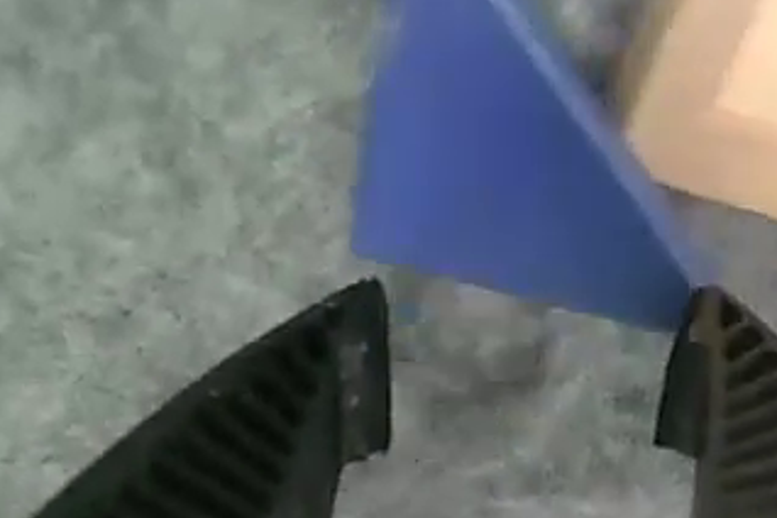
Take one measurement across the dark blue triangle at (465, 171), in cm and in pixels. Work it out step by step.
True size ≈ 3.7 cm
Edge pixels: (351, 247), (590, 90)
Size in pixels = √((590 - 351)² + (247 - 90)²) = 286 px
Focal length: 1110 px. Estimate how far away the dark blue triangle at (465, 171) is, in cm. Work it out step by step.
Depth = focal length × true size / size in pixels = 1110 × 3.7 / 286 = 14.4 cm
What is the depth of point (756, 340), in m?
0.121
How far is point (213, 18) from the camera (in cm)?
12.9
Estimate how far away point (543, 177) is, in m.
0.138
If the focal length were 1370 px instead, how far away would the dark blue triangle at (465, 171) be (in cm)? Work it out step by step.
Depth = focal length × true size / size in pixels = 1370 × 3.7 / 286 = 17.7 cm
